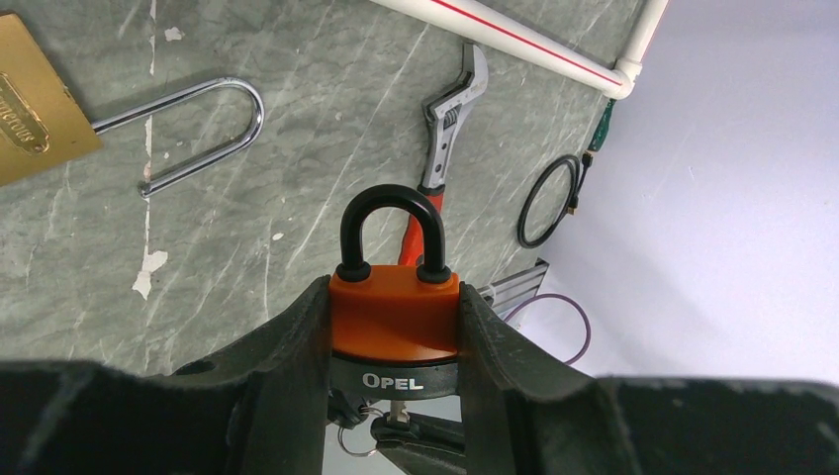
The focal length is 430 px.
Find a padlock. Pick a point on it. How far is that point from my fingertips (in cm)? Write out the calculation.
Where the fingertips would meet: pixel (400, 290), depth ≈ 14.9 cm
Padlock: pixel (392, 301), depth ≈ 13.1 cm
Ahead = object depth - fingertip depth = 13.1 - 14.9 = -1.8 cm
Right of the fingertips ≈ -0.2 cm
Down from the fingertips ≈ 0.1 cm
Distance = √(ahead² + right² + down²) = √((-1.8)² + (-0.2)² + 0.1²) = 1.8 cm
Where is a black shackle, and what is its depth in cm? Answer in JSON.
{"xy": [380, 197], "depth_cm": 12.5}
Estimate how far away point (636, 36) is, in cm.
54.9
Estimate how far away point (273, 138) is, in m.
0.27
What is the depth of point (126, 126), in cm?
20.5
